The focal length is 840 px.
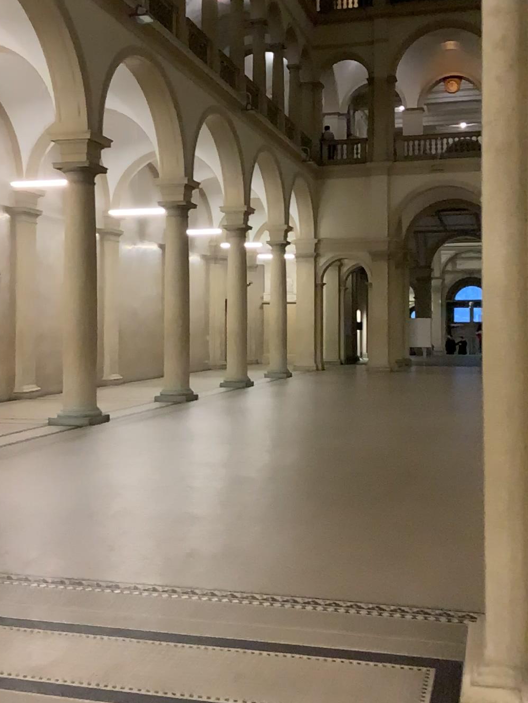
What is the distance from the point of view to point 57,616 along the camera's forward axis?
462 cm

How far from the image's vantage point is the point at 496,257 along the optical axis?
3243mm

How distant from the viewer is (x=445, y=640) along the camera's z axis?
4.25m

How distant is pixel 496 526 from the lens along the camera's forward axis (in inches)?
128

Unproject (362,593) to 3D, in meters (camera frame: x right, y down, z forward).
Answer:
(0.56, 1.38, 4.88)

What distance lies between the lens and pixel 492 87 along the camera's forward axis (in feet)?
10.4

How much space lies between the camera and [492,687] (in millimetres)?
3223

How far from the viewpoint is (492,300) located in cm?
327

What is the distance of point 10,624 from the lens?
4.49 metres

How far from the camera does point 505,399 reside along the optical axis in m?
3.24
